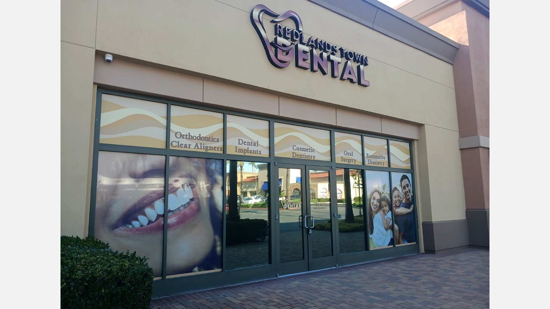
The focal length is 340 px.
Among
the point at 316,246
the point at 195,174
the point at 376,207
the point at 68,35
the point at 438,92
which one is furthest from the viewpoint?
the point at 438,92

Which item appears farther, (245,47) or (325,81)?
(325,81)

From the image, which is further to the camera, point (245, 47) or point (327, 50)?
point (327, 50)

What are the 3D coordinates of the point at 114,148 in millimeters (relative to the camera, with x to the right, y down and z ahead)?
(-3015, -107, 6449)

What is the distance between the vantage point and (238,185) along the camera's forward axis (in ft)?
25.9

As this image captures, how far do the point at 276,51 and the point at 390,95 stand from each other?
15.8ft

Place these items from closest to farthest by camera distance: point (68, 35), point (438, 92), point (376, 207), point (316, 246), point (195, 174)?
point (68, 35)
point (195, 174)
point (316, 246)
point (376, 207)
point (438, 92)

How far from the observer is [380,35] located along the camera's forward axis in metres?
11.5

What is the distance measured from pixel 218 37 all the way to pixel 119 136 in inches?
121

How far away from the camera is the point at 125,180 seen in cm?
654

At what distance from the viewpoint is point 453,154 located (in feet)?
43.9

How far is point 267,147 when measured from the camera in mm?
8656

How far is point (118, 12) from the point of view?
21.3ft

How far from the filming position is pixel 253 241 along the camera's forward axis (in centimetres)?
798

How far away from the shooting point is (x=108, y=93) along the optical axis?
6.54 metres

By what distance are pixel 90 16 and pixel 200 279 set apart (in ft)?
17.9

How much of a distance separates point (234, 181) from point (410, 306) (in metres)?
4.31

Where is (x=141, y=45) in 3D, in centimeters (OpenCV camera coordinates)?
(-260, -212, 668)

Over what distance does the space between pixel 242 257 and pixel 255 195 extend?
56.7 inches

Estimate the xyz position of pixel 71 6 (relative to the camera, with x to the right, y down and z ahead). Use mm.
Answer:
(-3565, -2596, 6004)

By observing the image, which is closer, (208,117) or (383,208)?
(208,117)

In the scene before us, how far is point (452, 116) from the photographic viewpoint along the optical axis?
542 inches

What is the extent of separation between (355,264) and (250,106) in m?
5.52
